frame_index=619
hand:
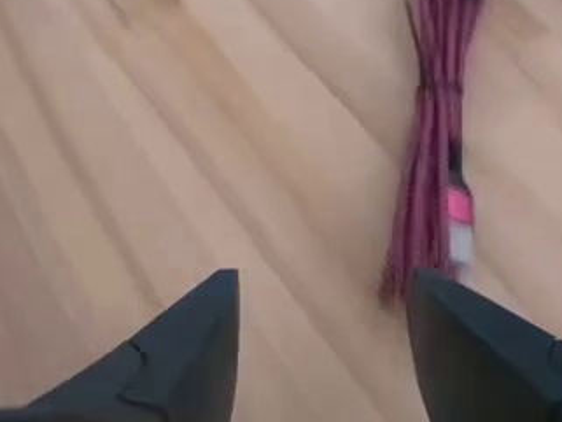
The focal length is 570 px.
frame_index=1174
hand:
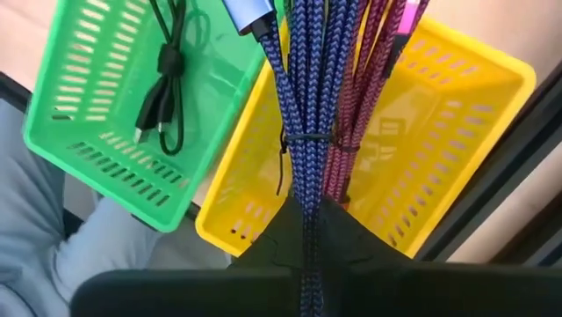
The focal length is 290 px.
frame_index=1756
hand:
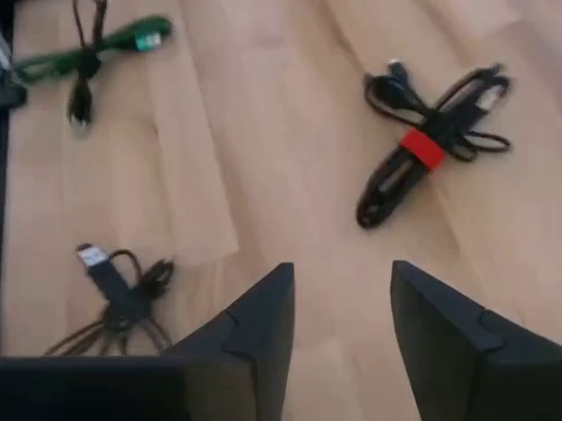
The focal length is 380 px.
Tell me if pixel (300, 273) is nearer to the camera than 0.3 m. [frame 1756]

yes

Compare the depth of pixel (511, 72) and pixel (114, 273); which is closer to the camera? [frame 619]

pixel (114, 273)

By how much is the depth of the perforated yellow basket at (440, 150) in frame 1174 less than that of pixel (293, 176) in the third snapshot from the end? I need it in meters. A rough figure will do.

0.03

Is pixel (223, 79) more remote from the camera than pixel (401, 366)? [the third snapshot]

yes

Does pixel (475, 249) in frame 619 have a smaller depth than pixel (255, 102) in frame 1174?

no

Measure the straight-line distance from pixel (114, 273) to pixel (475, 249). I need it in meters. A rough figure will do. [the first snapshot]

0.11

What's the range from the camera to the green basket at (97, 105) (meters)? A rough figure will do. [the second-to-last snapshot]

0.20

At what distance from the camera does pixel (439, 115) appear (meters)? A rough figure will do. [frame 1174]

0.18

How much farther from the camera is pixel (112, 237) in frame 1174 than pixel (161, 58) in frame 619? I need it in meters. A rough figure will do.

0.20

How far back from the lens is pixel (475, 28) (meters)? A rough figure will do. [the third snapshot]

0.30

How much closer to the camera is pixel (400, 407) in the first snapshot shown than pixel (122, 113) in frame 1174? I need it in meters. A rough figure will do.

0.06

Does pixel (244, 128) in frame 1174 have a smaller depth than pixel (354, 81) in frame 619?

yes

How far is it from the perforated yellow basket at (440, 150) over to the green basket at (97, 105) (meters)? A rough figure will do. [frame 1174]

0.23

